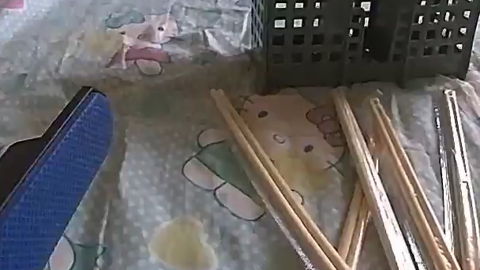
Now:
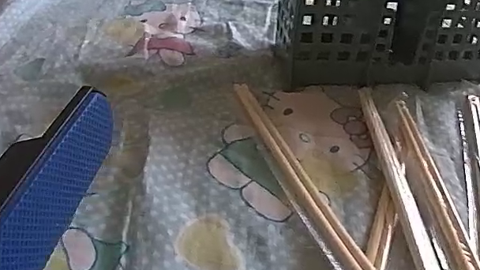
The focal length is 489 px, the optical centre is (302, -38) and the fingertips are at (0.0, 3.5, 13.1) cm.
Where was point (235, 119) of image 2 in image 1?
[210, 123]
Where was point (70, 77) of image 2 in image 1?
[51, 90]
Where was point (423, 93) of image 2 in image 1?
[399, 90]
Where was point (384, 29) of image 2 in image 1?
[356, 28]
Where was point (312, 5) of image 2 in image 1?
[283, 9]
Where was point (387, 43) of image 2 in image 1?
[360, 42]
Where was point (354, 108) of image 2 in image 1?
[328, 107]
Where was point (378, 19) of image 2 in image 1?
[349, 18]
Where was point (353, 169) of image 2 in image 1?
[327, 167]
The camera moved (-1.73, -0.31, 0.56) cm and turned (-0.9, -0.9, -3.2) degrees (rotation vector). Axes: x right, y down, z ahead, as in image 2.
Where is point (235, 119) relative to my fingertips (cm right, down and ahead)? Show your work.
Match in image 1: (210, 123)
Lens distortion: too large to triangulate
Depth ≈ 29.1 cm
Right of the camera ≈ -4.2 cm
Down from the camera ≈ 9.8 cm
From the fingertips = (right, down, depth) - fingertips = (-4.2, 9.8, 29.1) - (0.0, 3.5, 13.1) = (-4.2, 6.3, 16.0) cm
Between the fingers? no
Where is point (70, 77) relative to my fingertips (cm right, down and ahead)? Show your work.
Match in image 1: (51, 90)
Lens distortion: too large to triangulate
Depth ≈ 29.4 cm
Right of the camera ≈ -15.5 cm
Down from the camera ≈ 7.7 cm
From the fingertips = (right, down, depth) - fingertips = (-15.5, 7.7, 29.4) - (0.0, 3.5, 13.1) = (-15.5, 4.2, 16.3) cm
Between the fingers? no
